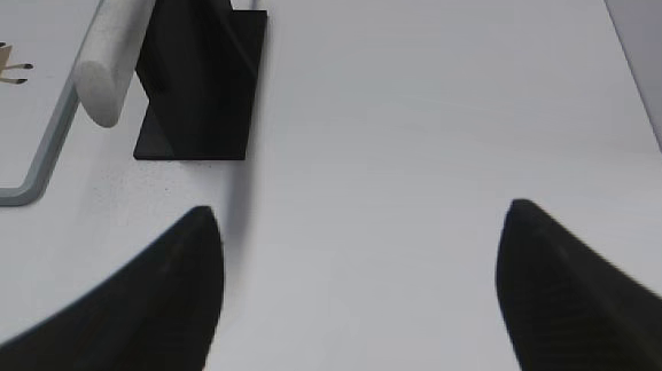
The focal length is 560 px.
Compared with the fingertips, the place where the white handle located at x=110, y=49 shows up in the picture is higher.
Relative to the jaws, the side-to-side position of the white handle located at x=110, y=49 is 11.4 centimeters to the left.
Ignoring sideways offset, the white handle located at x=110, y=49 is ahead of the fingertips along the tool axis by 15.7 centimeters.
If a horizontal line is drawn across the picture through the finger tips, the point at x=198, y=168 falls above it.
